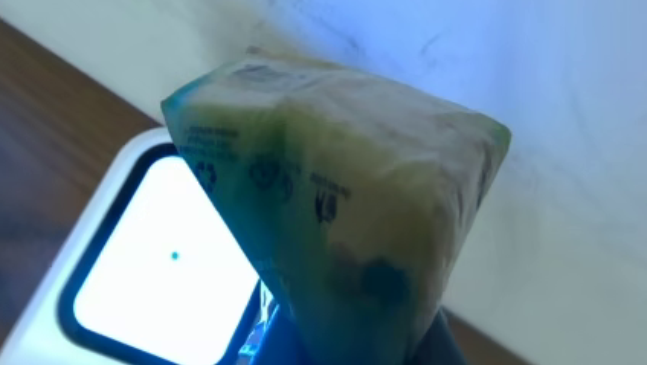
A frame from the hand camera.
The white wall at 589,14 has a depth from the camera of 6in.
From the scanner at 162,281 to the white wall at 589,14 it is 7in.
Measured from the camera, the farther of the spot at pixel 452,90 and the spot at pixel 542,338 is the spot at pixel 542,338.
